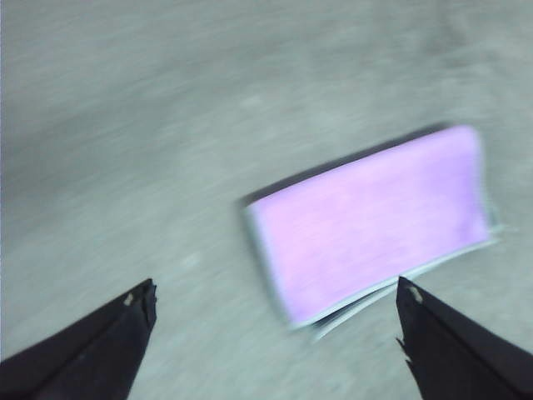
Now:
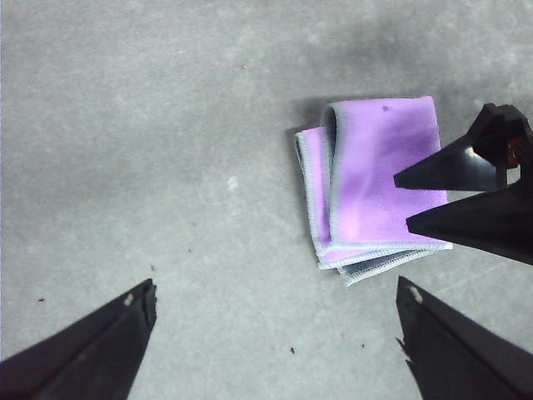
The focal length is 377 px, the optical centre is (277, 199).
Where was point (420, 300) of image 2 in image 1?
on the gripper
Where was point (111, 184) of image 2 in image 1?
[68, 288]
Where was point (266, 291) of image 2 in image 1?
[237, 358]
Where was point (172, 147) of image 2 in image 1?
[124, 237]
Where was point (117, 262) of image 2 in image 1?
hidden
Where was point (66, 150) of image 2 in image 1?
[16, 263]
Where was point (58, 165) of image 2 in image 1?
[11, 279]
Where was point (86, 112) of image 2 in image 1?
[30, 220]
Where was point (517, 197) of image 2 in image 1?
moved
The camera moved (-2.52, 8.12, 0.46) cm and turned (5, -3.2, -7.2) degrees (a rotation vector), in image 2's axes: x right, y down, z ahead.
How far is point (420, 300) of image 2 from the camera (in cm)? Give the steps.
Match in image 1: it moves with the camera, so can't triangulate
Depth by eye ≈ 11.0 cm
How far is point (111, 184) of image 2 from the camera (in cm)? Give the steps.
Match in image 1: (68, 288)
Lens distortion: small
Without the rotation = (68, 288) rotated by (-5, 3.2, 7.2) degrees = (79, 295)
Disparity in y = 295 - 184 = 111 px
Pixels from centre = 295 - 199 = 96 px
Depth = (focal length * move down - pixels from centre * move ahead) / disparity = (377 * 8.12 - 96 * 0.46) / 111 = (3061.24 - 44.16) / 111 = 3017.08 / 111 = 27.2 cm
